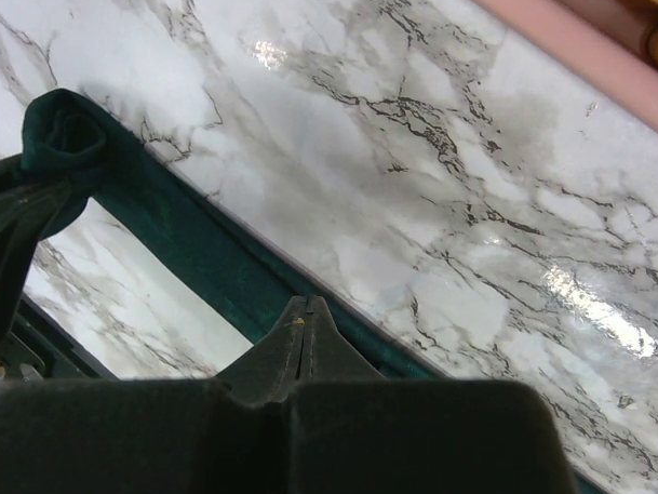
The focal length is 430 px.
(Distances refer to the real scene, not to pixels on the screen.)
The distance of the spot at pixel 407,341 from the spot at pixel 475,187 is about 8.2 cm.
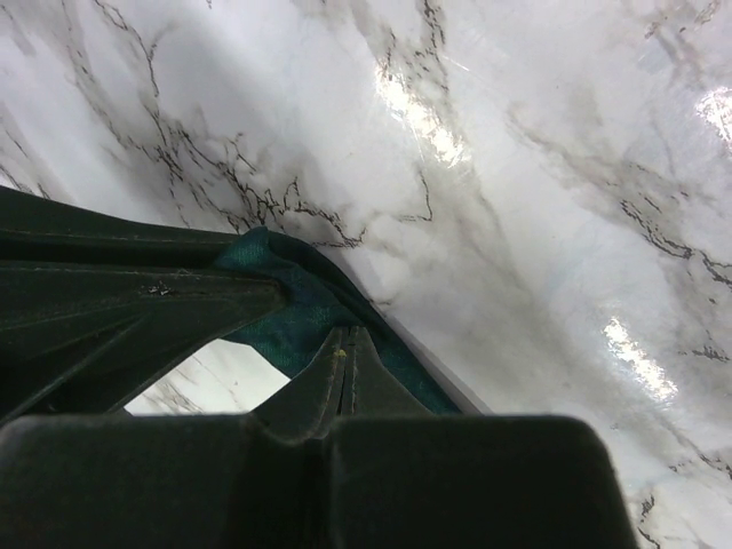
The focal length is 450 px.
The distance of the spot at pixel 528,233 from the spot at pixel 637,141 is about 3.4 cm.
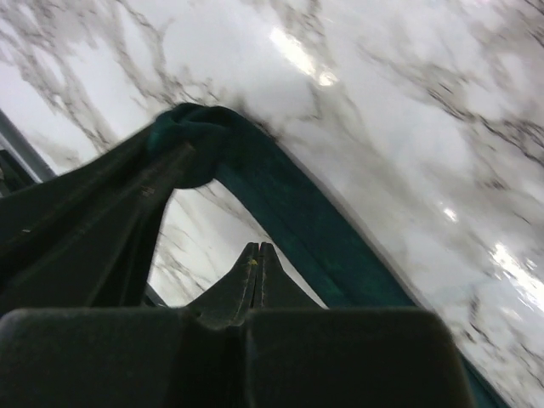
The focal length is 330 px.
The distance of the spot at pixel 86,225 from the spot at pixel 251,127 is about 10.5 cm.
